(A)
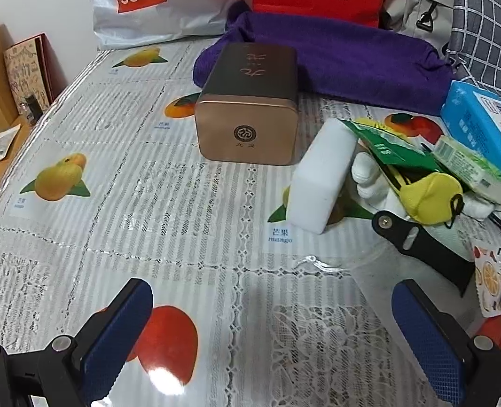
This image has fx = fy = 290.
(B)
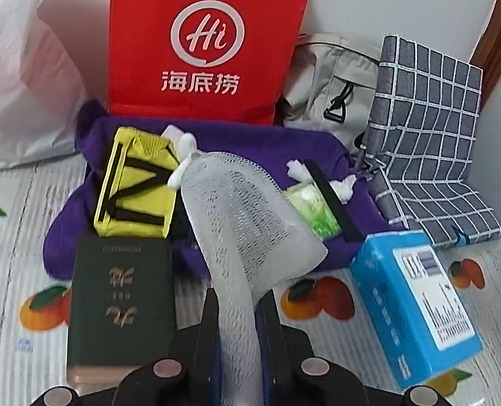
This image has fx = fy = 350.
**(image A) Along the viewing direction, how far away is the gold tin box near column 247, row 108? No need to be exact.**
206 millimeters, roughly.

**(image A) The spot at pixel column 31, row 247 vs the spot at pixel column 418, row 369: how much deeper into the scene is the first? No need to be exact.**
It's 50 millimeters deeper.

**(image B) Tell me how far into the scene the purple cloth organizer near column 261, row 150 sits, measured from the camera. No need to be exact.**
480 millimeters or so.

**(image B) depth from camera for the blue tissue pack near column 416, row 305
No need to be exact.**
About 295 millimeters from the camera.

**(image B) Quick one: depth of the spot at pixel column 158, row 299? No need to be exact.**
Somewhere near 239 millimeters.

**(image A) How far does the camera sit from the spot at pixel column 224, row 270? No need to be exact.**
That's 192 millimeters.

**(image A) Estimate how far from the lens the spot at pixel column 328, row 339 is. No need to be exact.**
163 millimeters, roughly.

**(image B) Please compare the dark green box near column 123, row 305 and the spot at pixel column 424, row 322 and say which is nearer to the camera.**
The nearer one is the dark green box near column 123, row 305.

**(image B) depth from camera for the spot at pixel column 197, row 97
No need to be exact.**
Looks like 430 millimeters.

